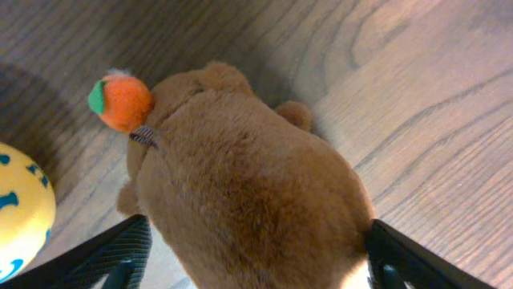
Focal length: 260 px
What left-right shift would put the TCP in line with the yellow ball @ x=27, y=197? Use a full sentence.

With respect to the gripper tips, the lateral displacement of the yellow ball @ x=27, y=197 is 9.2 centimeters left.

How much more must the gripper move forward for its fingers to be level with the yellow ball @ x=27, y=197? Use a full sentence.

Along where the gripper points, the separation between its tips and the yellow ball @ x=27, y=197 is 1.4 centimeters.

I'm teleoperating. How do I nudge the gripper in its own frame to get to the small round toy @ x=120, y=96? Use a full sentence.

The gripper should go 4.8 centimeters left, 4.8 centimeters up and 1.9 centimeters forward.

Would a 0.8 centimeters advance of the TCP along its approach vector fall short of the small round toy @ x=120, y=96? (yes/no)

Yes.

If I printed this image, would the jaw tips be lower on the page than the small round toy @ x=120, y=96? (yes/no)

Yes.

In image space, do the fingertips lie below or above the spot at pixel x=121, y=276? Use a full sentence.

The fingertips appear above the spot at pixel x=121, y=276 in the photo.

